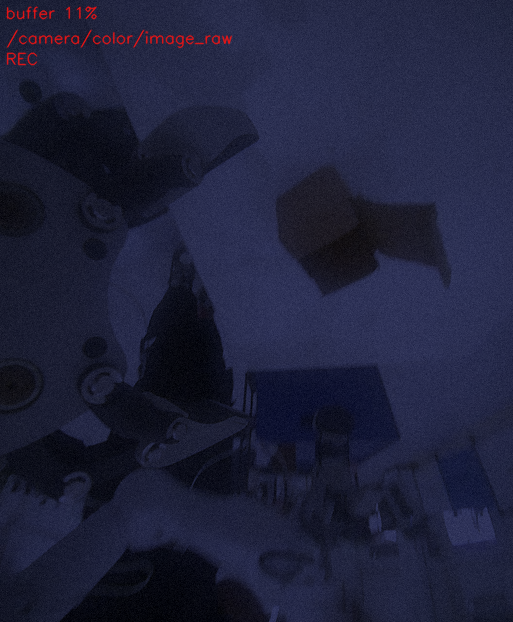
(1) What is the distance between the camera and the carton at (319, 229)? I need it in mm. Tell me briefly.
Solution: I'd say 225 millimeters.
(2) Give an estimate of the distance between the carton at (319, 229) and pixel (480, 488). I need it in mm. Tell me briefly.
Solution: Just about 5303 millimeters.
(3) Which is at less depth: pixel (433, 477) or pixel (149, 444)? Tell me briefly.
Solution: Pixel (149, 444) is closer to the camera.
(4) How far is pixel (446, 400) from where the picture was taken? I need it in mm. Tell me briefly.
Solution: Somewhere near 2507 millimeters.
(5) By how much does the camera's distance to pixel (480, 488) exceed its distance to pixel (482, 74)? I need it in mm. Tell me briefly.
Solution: Just about 2935 millimeters.
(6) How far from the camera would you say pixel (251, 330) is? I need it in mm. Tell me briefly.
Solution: That's 512 millimeters.
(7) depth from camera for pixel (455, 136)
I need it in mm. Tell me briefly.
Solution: It's 237 millimeters away.
